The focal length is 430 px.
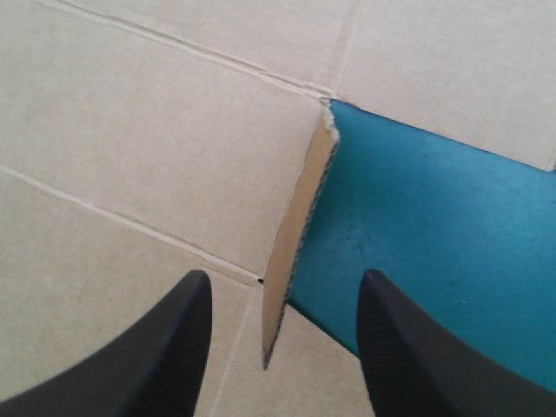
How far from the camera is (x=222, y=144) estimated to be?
22.3 cm

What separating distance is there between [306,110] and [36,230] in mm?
179

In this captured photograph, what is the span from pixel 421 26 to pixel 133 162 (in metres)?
0.161

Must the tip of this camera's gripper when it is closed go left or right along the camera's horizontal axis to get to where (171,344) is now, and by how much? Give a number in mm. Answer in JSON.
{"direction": "left", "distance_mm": 22}

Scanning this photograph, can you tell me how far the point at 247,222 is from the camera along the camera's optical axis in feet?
0.743

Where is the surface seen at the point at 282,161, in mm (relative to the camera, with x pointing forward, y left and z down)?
(216, -3, -14)

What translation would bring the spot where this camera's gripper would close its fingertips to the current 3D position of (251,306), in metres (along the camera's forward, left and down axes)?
(0.111, 0.015, 0.032)

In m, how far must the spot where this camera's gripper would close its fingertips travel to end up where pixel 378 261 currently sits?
0.104

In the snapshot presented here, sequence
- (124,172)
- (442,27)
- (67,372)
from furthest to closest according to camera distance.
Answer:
(124,172) > (442,27) > (67,372)

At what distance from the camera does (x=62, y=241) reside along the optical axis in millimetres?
257

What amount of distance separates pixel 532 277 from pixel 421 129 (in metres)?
0.084

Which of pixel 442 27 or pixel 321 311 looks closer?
pixel 442 27

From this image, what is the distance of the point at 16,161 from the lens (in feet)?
0.844

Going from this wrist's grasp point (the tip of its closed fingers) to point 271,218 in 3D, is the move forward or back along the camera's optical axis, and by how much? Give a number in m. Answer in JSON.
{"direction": "forward", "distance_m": 0.100}

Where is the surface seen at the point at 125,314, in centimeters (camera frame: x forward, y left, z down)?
(25.4, 8.9, 7.4)

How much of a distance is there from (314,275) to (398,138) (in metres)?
0.081

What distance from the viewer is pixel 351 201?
212 millimetres

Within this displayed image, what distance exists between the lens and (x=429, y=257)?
207 millimetres

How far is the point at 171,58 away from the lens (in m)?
0.223

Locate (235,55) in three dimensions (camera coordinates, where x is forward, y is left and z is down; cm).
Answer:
(21.4, 2.1, -6.6)

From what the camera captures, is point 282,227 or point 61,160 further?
point 61,160

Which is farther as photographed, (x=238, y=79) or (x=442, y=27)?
(x=238, y=79)

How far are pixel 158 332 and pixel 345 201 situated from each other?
141 mm

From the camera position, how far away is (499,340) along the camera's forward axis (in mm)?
206

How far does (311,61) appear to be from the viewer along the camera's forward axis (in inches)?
8.08

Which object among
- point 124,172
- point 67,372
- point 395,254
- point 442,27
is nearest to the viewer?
point 67,372

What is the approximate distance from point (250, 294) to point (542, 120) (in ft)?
0.530
